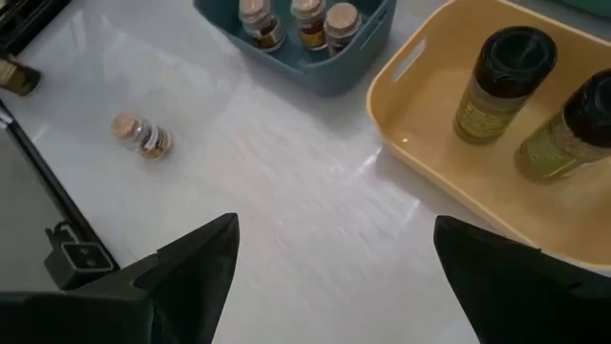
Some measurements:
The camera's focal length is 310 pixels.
Operator: Estimate the real-world distance between the small teal bin seen at x=327, y=75 and the dark-topped jar seen at x=516, y=60. Report lengths in m. Format: JSON
Robot: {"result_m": 0.148}
Operator: What's the grasp width for the dark-topped jar seen at x=516, y=60? Report lengths in m. Format: JSON
Robot: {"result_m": 0.042}
Operator: If you measured the dark-topped jar seen at x=516, y=60 with a tape, what would you get along its longest side? Report lengths in m. Format: JSON
Robot: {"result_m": 0.102}
Operator: Between the dark-topped jar seen at x=516, y=60 and the small teal bin seen at x=327, y=75, which is at greater depth? Format: JSON
Robot: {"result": "small teal bin"}
